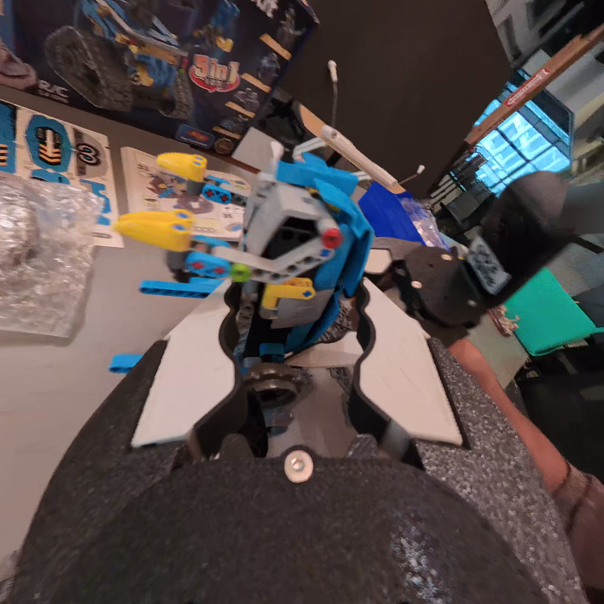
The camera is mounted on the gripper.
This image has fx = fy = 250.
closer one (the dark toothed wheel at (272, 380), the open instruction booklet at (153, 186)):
The dark toothed wheel
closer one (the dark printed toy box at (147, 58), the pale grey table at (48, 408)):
The pale grey table
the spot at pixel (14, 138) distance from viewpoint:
24 centimeters
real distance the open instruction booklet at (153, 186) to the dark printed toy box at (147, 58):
13 centimeters
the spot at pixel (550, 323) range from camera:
117 centimeters
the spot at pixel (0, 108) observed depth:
24 centimeters
